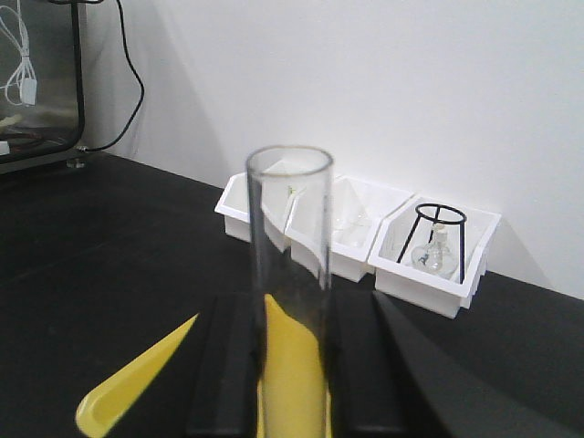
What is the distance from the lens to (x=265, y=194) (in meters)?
0.103

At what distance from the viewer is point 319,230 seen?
0.105 metres

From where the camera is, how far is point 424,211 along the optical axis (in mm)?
780

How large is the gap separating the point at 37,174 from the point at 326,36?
778 millimetres

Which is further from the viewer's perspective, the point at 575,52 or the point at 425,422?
the point at 575,52

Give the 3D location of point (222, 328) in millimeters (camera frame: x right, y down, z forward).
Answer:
(-15, 27, 98)

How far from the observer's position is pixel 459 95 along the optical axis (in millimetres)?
807

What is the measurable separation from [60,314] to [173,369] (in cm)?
62.3

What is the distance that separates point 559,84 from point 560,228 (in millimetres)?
241

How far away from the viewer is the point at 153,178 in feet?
3.864

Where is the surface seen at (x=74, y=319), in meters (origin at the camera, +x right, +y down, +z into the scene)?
(-0.294, 0.155, 0.613)

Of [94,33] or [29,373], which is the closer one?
[29,373]

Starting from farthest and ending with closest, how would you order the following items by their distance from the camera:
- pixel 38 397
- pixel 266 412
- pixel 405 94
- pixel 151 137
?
pixel 151 137 > pixel 405 94 > pixel 38 397 > pixel 266 412

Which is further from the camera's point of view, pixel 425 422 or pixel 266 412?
pixel 266 412

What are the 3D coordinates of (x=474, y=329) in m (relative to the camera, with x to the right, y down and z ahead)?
(0.268, 0.185, 0.671)

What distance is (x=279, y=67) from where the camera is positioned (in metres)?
0.979

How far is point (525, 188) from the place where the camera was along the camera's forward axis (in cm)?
79.1

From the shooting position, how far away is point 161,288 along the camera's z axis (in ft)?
2.292

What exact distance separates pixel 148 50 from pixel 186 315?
0.789 meters

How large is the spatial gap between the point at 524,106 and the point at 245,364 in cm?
80.6

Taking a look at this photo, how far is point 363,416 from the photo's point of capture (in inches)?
2.92

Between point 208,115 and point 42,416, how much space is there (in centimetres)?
78.6

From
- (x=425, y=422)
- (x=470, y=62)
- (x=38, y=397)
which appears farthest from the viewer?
(x=470, y=62)
